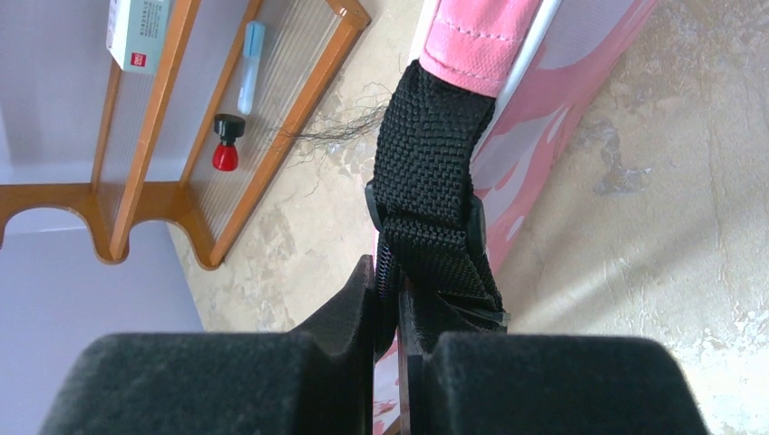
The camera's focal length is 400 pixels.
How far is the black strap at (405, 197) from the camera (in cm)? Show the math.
Actual size: about 2.5 cm
Edge pixels: (368, 200), (473, 194)
Size in pixels = sqrt((473 - 368)^2 + (200 - 194)^2) = 105 px
Depth = focal length * actual size / size in pixels = 400 * 2.5 / 105 = 9.5 cm
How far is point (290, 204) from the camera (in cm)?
53.1
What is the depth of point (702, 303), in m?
0.25
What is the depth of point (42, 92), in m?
0.49
